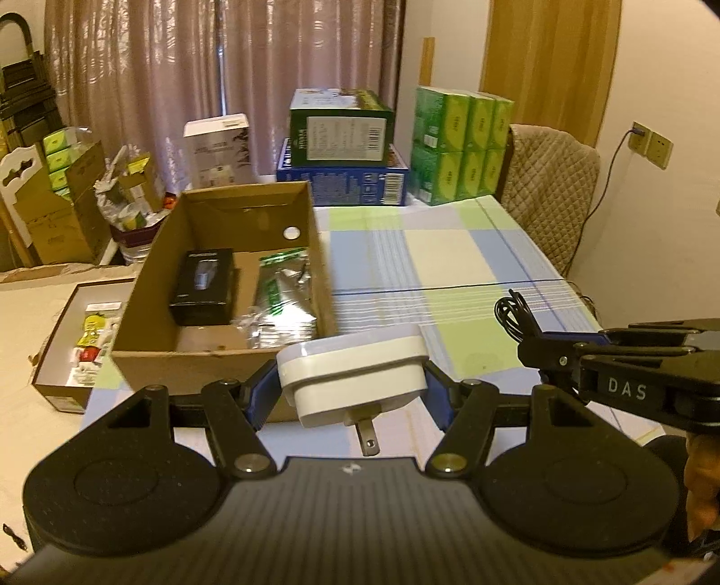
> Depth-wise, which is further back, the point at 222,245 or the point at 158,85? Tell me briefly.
The point at 158,85, I'd say.
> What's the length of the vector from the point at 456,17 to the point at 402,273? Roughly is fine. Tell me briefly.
About 86 cm apart.
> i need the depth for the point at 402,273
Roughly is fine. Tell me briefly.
I'd say 56 cm.
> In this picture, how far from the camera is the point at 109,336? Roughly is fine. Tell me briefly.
About 70 cm from the camera.
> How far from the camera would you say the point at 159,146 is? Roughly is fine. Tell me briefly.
Looks like 144 cm.
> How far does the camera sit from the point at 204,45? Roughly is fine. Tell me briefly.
114 cm, roughly.
